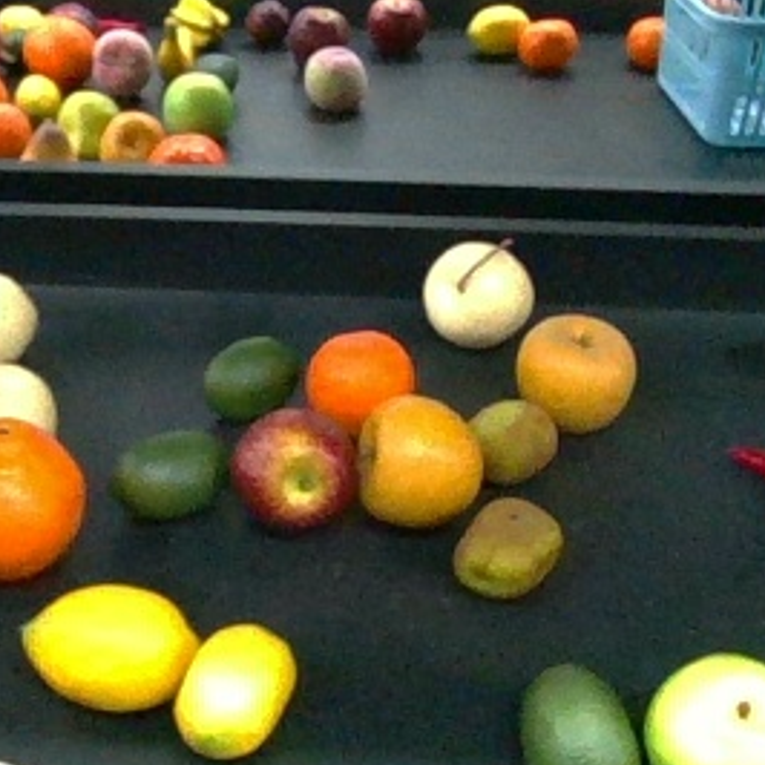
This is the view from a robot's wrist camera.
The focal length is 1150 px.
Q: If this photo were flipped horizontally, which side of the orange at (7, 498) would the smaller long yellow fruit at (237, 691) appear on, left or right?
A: left
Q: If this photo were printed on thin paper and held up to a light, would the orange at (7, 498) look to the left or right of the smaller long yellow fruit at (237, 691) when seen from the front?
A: left
